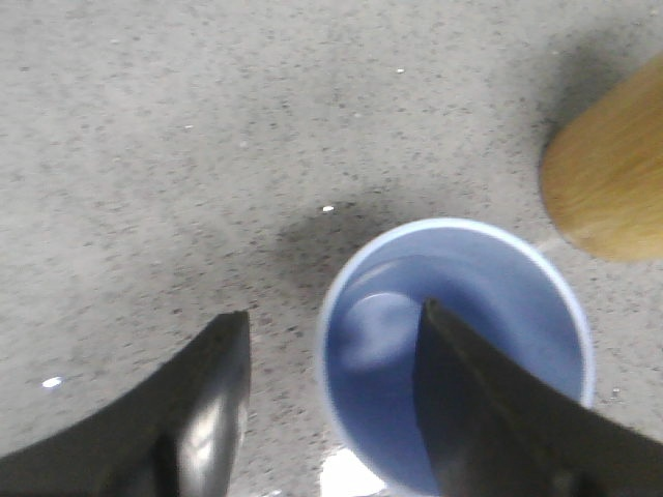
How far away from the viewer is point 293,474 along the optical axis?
0.754 ft

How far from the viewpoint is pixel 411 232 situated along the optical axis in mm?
153

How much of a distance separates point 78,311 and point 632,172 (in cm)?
24.2

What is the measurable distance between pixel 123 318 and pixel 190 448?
176mm

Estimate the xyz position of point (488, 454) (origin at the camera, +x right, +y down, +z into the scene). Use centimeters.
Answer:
(2.4, 3.6, 8.0)

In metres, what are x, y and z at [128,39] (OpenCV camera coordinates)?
(-0.105, -0.096, 0.264)

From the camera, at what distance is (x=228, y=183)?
253 millimetres

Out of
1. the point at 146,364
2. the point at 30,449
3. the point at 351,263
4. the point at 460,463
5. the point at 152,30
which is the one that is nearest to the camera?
the point at 30,449

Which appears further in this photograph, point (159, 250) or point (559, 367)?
point (159, 250)

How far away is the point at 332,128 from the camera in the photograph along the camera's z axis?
10.36 inches

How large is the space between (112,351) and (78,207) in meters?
0.071

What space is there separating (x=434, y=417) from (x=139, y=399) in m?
0.058

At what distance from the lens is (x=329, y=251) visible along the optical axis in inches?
9.87

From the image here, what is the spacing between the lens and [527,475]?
68 mm

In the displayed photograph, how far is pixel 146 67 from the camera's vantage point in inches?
10.31

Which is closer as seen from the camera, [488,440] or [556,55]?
[488,440]

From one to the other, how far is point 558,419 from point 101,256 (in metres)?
0.221

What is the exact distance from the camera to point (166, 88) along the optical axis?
26.1cm

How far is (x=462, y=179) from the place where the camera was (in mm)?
262

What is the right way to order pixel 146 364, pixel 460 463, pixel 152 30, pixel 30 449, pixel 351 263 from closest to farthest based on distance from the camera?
pixel 30 449
pixel 460 463
pixel 351 263
pixel 146 364
pixel 152 30

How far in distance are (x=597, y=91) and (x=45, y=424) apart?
31.9 centimetres

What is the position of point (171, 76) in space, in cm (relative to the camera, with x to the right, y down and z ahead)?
(-8.3, -7.7, 26.2)

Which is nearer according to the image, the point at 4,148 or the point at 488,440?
the point at 488,440
